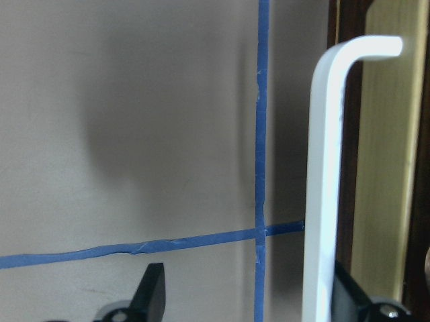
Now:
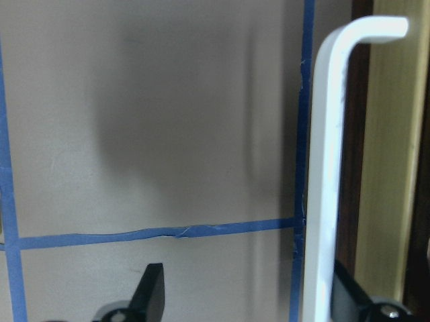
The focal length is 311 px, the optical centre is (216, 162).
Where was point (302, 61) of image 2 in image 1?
[258, 71]
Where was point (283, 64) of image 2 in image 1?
[238, 75]
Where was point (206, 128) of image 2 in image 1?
[160, 141]
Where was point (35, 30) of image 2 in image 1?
out of view
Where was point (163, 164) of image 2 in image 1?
[116, 179]
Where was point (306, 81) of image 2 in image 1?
[263, 91]
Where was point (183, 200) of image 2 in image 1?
[139, 216]
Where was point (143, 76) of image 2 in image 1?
[91, 89]
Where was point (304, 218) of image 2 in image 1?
[265, 229]
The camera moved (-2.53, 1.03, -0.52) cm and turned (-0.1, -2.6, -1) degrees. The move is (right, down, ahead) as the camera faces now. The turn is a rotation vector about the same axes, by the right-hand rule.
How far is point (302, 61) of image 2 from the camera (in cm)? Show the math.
In image 1: (258, 71)
Lens distortion: small
Without the rotation = (258, 71) rotated by (0.1, 2.6, 1) degrees = (274, 71)
Parallax in x = 274 - 302 = -28 px
Pixels from centre = 274 - 216 = 58 px
Depth = (focal length × move right - pixels from centre × move ahead) / parallax = (311 × (-2.53) - 58 × (-0.52)) / (-28) = (-786.83 - (-30.16)) / (-28) = -756.67 / (-28) = 27.0 cm
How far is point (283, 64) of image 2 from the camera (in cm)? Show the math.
In image 1: (238, 75)
Lens distortion: small
Without the rotation = (238, 75) rotated by (0.1, 2.6, 1) degrees = (254, 75)
Parallax in x = 254 - 283 = -29 px
Pixels from centre = 254 - 216 = 38 px
Depth = (focal length × move right - pixels from centre × move ahead) / parallax = (311 × (-2.53) - 38 × (-0.52)) / (-29) = (-786.83 - (-19.76)) / (-29) = -767.07 / (-29) = 26.5 cm
